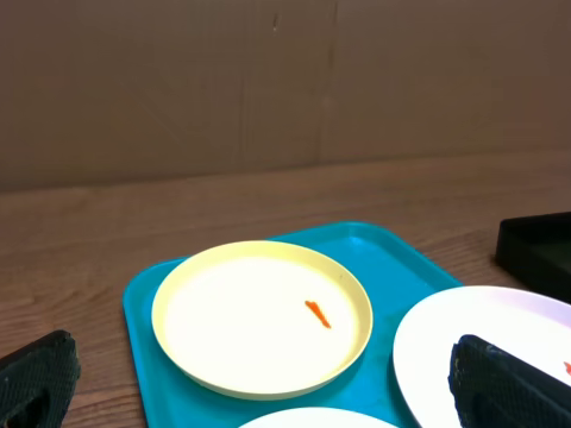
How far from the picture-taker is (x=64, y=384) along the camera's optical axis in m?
0.087

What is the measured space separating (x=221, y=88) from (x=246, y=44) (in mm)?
71

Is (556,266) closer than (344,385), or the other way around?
(344,385)

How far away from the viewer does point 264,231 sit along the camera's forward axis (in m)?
0.477

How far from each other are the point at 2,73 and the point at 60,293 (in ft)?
1.012

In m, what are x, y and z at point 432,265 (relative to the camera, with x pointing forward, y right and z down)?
(0.406, 0.151, 0.053)

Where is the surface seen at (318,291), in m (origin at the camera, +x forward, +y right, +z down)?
(0.369, 0.030, 0.074)

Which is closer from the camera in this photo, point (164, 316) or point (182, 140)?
point (164, 316)

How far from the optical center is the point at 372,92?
65.6 centimetres

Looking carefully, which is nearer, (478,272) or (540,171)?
(478,272)

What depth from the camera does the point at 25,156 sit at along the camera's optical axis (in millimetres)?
519

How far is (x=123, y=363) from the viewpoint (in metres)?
0.291

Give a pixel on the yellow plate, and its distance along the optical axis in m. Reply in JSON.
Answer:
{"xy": [262, 315], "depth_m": 0.341}

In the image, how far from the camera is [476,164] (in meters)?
0.730

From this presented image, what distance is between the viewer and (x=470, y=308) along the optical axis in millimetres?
341

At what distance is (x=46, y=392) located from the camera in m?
0.080

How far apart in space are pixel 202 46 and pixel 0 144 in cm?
30.7

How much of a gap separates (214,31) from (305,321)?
406 millimetres
